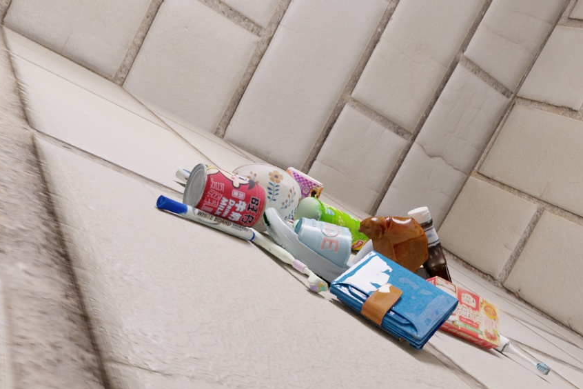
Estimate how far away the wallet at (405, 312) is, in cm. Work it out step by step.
Edges: (347, 269), (440, 326)
True size across the line of sight ≈ 13.3 cm
Apparent size = √((440 − 347)² + (326 − 269)²) = 109 px
Focal length ≈ 630 px
Depth = focal length × true size ÷ apparent size = 630 × 13.3 ÷ 109 = 76.9 cm
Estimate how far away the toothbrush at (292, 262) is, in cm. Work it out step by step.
Edges: (253, 232), (324, 291)
True size across the line of sight ≈ 11.8 cm
Apparent size = √((324 − 253)² + (291 − 232)²) = 92 px
Depth = focal length × true size ÷ apparent size = 630 × 11.8 ÷ 92 = 80.8 cm
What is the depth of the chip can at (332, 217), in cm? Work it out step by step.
Edges: (298, 203), (367, 240)
True size across the line of sight ≈ 16.2 cm
Apparent size = √((367 − 298)² + (240 − 203)²) = 78 px
Depth = focal length × true size ÷ apparent size = 630 × 16.2 ÷ 78 = 130.8 cm
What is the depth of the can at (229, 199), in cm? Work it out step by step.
Edges: (186, 180), (264, 209)
True size across the line of sight ≈ 10.9 cm
Apparent size = √((264 − 186)² + (209 − 180)²) = 83 px
Depth = focal length × true size ÷ apparent size = 630 × 10.9 ÷ 83 = 82.7 cm
